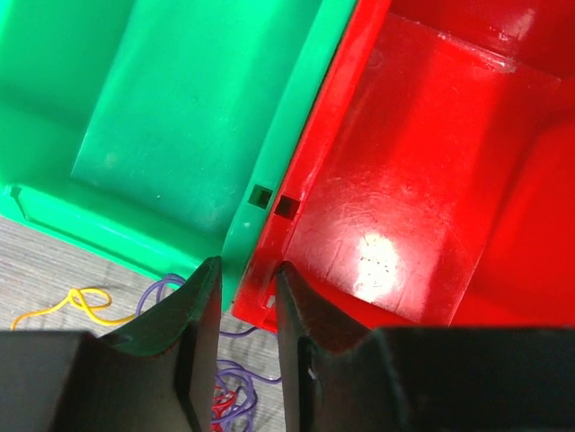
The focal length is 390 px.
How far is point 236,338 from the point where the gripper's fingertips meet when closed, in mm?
78

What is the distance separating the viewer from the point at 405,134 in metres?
0.205

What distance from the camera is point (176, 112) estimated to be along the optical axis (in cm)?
20.3

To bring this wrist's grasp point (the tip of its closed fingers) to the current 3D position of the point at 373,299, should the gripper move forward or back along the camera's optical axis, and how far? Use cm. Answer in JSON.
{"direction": "forward", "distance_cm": 5.8}

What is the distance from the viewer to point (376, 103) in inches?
8.02

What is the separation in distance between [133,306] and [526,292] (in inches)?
7.40

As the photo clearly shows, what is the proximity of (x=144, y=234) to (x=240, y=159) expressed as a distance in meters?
0.065

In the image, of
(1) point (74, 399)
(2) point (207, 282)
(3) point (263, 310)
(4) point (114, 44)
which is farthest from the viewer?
(4) point (114, 44)

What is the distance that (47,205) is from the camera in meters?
0.164

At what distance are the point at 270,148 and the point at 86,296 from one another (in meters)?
0.148

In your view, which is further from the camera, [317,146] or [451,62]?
[451,62]

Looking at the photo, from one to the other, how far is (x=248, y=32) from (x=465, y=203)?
0.143 metres

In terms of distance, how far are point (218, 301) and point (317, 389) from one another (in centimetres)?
7.3

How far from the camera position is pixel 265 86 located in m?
0.203

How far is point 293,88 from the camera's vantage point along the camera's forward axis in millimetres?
130

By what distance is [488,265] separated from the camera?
19.6cm

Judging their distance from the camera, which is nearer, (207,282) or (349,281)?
(207,282)

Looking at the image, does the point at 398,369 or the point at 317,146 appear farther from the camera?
the point at 317,146

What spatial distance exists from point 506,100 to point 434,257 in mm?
87

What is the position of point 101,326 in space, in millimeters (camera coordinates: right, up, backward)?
(-104, -62, -208)

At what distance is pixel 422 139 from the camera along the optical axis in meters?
0.205

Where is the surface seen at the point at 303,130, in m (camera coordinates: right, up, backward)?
(0.005, 0.028, -0.130)

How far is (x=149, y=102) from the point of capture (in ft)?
0.663

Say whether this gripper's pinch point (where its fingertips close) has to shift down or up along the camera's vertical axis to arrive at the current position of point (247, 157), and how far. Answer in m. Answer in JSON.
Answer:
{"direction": "up", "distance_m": 0.051}

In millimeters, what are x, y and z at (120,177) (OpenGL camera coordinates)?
(-90, 21, -203)

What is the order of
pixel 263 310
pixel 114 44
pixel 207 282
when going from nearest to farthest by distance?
pixel 207 282 < pixel 263 310 < pixel 114 44

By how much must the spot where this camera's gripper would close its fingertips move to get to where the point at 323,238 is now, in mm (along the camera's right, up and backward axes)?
(34, 8, -57)
